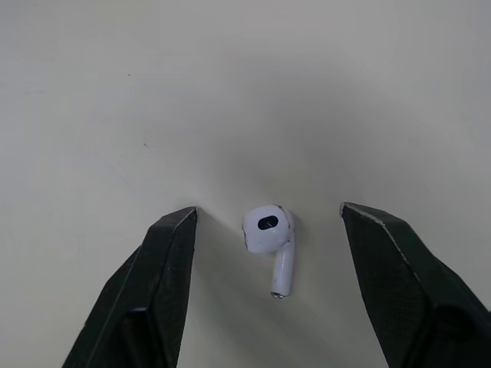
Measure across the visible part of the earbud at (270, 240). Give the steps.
True size ≈ 3.1 cm
Edge pixels: (264, 206), (281, 298)
Size in pixels = √((281 - 264)² + (298 - 206)²) = 94 px
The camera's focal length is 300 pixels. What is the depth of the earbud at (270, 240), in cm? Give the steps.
Distance from the camera = focal length · true size / size in pixels = 300 · 3.1 / 94 = 9.9 cm
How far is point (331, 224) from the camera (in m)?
0.103
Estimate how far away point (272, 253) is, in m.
0.100
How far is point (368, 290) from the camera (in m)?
0.081
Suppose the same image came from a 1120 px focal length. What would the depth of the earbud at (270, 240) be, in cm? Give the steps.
Distance from the camera = focal length · true size / size in pixels = 1120 · 3.1 / 94 = 36.9 cm
